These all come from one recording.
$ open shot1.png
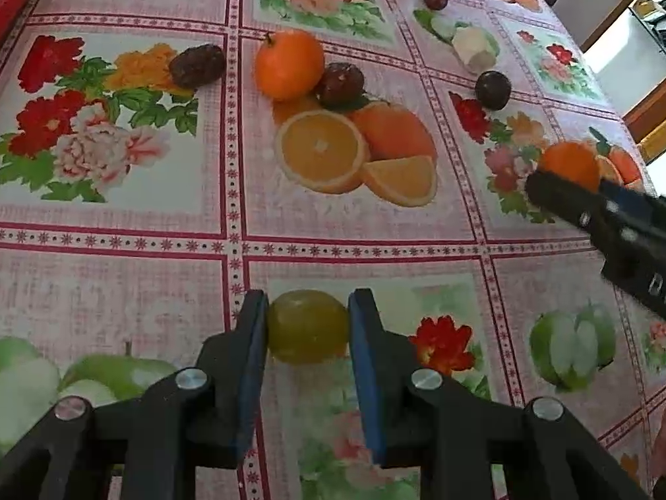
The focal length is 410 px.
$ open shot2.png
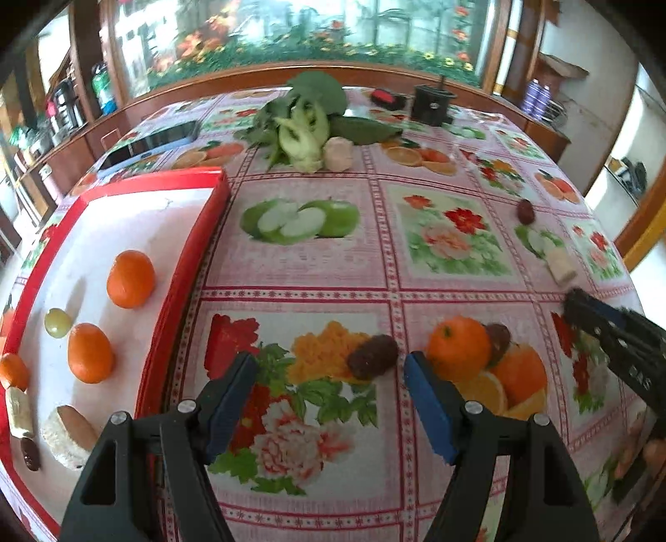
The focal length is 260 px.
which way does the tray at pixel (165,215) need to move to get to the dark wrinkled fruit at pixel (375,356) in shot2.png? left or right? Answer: Right
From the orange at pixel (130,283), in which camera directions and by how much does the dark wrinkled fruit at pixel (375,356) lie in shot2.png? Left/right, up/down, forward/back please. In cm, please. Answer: Right: 13.7cm, down: 3.4cm and back: 0.2cm
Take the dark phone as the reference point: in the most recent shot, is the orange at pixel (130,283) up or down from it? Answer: Down
